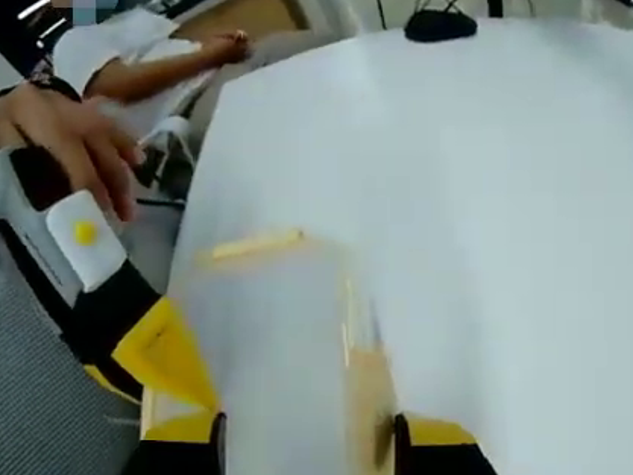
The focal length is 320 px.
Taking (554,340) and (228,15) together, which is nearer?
(554,340)

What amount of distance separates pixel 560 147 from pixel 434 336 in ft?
0.64

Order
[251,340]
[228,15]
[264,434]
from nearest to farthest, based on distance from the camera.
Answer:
[264,434]
[251,340]
[228,15]

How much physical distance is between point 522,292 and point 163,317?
0.630 ft

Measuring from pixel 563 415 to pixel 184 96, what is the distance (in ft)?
2.91

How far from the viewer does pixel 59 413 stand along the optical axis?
0.17 meters

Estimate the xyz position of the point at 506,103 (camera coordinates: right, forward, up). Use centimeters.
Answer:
(17.9, 24.8, 13.2)

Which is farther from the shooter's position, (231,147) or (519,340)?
(231,147)

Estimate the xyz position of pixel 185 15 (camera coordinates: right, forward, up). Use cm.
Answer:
(-70.0, 137.8, 127.2)

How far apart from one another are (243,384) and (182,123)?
61.0 cm

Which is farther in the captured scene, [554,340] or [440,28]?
[440,28]

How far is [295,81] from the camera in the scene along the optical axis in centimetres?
38.3

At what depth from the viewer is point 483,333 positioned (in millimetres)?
163

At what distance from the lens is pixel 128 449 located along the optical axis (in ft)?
0.67

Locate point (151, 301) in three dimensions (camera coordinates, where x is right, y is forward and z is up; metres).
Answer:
(-0.059, 0.102, -0.022)

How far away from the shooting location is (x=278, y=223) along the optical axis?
0.855ft

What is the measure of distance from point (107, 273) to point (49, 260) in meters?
0.02

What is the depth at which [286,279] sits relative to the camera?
9.00 inches

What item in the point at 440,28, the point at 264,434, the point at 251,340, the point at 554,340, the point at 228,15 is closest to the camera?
the point at 554,340

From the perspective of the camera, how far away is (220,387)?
7.87 inches

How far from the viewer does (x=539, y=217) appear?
18.5 cm

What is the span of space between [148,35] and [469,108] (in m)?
0.97

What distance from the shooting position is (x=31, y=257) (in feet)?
0.36
